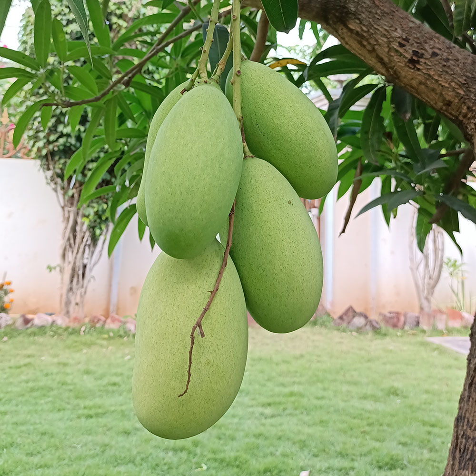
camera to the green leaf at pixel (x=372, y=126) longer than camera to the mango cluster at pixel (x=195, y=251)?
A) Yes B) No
A

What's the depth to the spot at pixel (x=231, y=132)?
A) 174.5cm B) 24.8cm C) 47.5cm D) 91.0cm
C

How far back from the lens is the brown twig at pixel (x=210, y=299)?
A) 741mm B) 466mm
B

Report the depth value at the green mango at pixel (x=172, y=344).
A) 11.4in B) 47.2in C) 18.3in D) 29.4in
C

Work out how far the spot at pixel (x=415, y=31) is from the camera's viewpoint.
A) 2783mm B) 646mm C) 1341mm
B

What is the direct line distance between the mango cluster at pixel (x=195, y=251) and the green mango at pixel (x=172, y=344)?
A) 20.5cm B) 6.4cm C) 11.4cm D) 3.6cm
B

